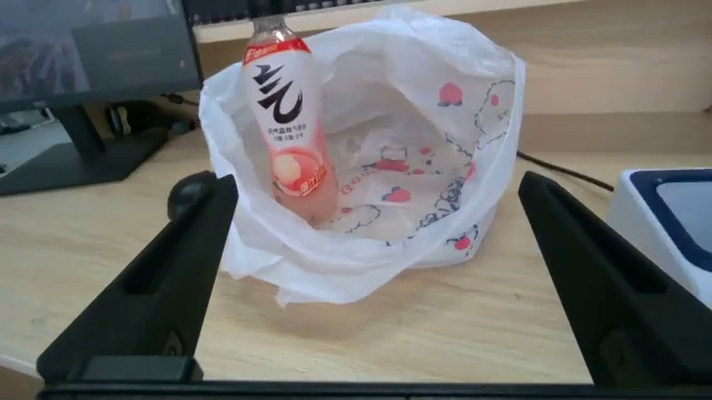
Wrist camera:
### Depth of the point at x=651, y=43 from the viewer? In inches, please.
17.9

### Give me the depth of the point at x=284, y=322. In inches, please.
11.0

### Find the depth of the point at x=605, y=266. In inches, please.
3.1

